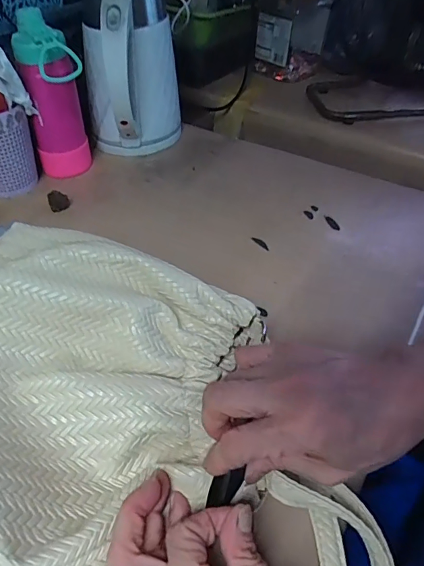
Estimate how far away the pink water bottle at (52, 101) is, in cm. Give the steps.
Endpoints: (34, 7), (76, 176)
Physical span ≈ 23.6 cm
Apparent span = √((76 − 34)² + (176 − 7)²) = 174 px
Focal length ≈ 420 px
Depth = focal length × physical span ÷ apparent span = 420 × 23.6 ÷ 174 = 57.0 cm
